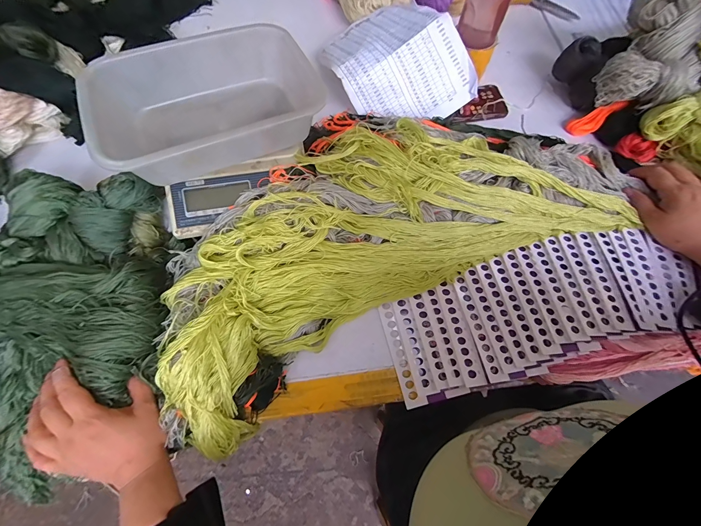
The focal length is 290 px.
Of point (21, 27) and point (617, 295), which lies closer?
point (617, 295)

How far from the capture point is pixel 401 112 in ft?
1.793

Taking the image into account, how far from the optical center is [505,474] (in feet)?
0.760

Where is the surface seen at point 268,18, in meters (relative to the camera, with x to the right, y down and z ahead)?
(-0.192, -0.574, 0.692)

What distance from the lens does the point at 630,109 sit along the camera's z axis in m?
0.501

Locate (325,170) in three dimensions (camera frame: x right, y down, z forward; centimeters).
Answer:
(-3.7, -13.3, 42.5)

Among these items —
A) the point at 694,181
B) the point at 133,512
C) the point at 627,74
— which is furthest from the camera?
the point at 627,74

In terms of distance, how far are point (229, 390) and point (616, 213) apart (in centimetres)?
56.8

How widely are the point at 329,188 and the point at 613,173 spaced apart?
0.417 metres

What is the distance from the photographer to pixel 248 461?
2.943 ft

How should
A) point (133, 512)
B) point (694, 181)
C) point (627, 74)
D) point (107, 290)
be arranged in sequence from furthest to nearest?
point (627, 74) > point (694, 181) > point (107, 290) > point (133, 512)

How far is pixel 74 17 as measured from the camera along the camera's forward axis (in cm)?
56.0

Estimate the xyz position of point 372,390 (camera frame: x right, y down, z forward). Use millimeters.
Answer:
(28, 166, 384)

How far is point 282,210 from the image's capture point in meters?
0.402

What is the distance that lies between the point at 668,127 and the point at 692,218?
178mm

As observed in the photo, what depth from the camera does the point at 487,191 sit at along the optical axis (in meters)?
0.405

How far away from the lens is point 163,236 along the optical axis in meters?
0.451

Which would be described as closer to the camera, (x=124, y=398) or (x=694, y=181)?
(x=124, y=398)

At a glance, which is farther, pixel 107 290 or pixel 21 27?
pixel 21 27

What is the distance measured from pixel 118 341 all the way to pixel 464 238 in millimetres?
441

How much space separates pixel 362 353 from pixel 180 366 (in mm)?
222

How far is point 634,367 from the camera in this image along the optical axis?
15.22 inches

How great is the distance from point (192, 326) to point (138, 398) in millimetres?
110
